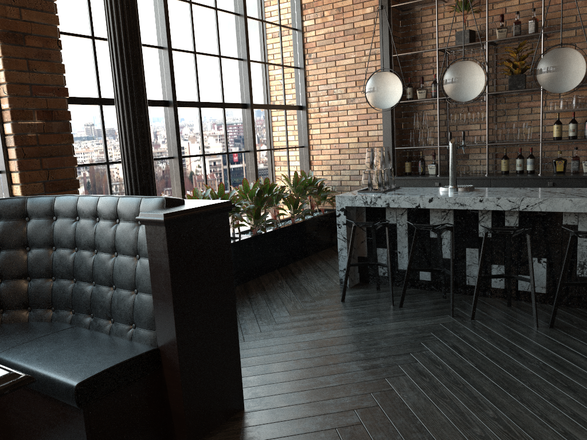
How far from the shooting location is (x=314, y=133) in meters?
7.06

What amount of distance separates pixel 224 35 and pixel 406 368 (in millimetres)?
4220

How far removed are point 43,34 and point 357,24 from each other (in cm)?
393

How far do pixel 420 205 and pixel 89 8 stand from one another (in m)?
3.28

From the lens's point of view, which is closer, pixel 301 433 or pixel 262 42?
pixel 301 433

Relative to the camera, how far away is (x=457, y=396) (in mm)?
2790

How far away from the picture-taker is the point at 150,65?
4.89m

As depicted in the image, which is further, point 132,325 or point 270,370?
point 270,370

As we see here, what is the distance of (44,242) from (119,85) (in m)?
1.04

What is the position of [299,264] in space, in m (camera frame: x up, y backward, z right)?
(-0.52, -5.91, 0.07)

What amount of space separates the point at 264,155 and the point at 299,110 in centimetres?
104

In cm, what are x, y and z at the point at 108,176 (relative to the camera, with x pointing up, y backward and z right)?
(39, -454, -165)

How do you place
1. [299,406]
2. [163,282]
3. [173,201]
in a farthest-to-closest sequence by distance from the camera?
[299,406] → [173,201] → [163,282]

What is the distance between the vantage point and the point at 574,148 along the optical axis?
18.7 feet

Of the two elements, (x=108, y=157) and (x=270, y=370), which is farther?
(x=108, y=157)

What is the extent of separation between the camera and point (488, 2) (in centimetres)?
560

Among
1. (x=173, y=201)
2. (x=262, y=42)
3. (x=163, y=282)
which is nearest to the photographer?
(x=163, y=282)

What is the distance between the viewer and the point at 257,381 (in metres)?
3.10

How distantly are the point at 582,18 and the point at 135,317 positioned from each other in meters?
5.52

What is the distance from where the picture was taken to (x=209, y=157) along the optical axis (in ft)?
18.4

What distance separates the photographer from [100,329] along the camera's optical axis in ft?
8.81

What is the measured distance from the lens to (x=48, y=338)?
8.58 ft

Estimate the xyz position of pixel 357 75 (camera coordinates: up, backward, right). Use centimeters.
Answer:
(186, -656, 83)
